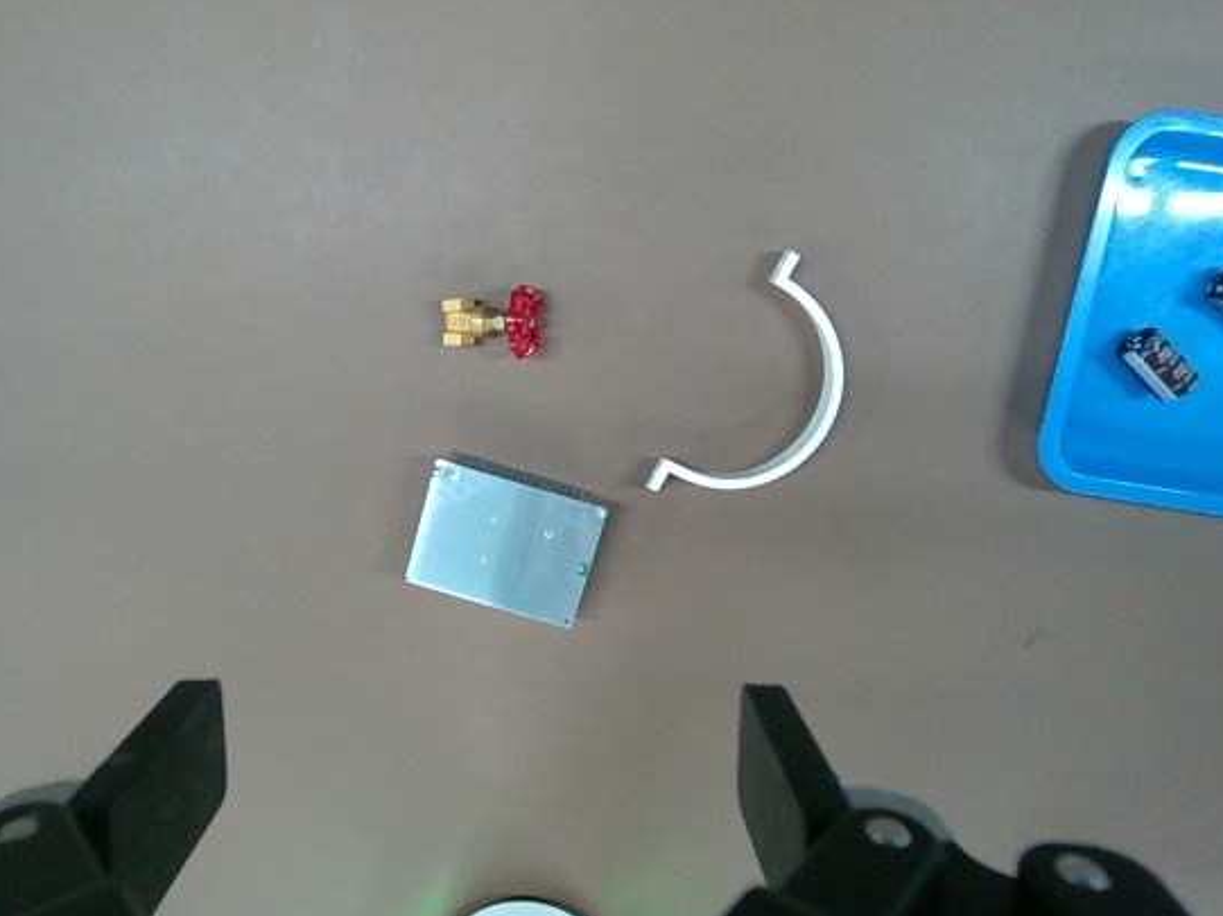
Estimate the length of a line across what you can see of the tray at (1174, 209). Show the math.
True size ≈ 26.4 cm
Edge pixels: (1146, 118), (1146, 503)
Size in pixels = 503 - 118 = 385 px
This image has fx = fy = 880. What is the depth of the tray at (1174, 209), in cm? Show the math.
Distance from the camera = focal length · true size / size in pixels = 880 · 26.4 / 385 = 60.3 cm
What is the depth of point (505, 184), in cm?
63.9
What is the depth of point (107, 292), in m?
0.671
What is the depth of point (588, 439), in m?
0.666
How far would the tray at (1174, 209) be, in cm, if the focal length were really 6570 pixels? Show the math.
Distance from the camera = focal length · true size / size in pixels = 6570 · 26.4 / 385 = 450.5 cm
